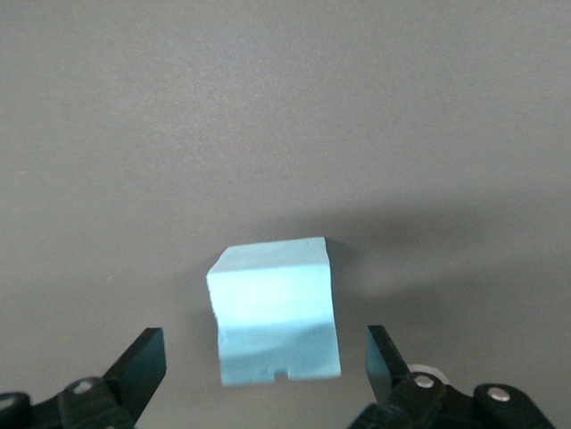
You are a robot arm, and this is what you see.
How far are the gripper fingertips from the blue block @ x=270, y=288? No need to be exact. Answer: 3 cm
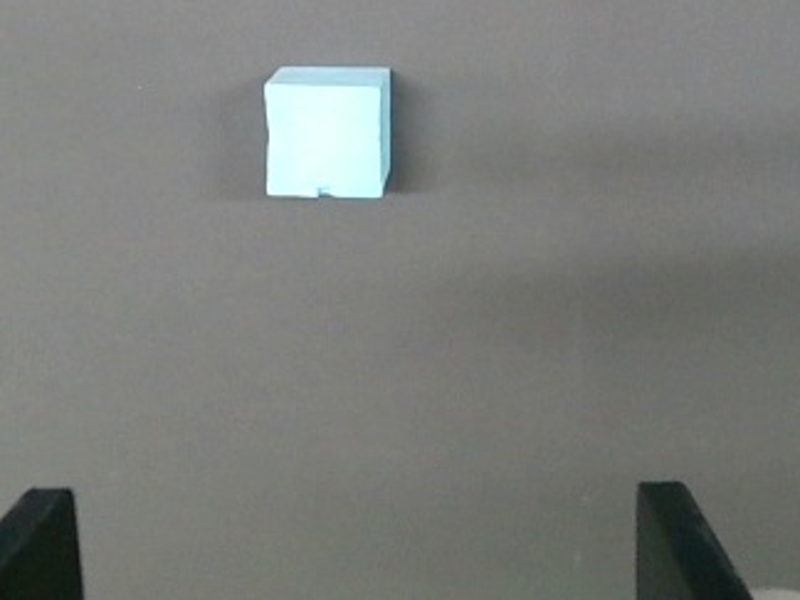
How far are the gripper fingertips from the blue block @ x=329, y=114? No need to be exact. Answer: 34 cm
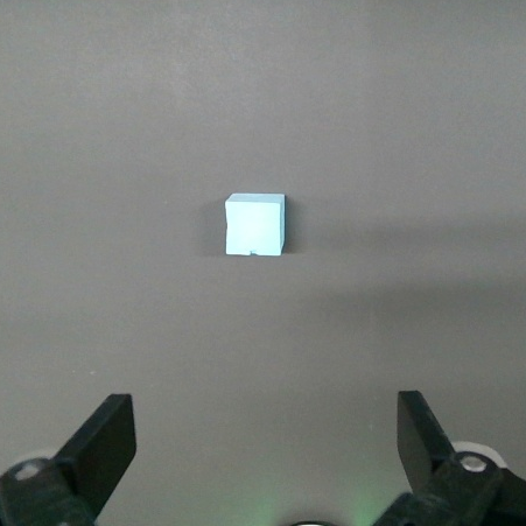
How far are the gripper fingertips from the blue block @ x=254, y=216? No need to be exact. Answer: 34 cm
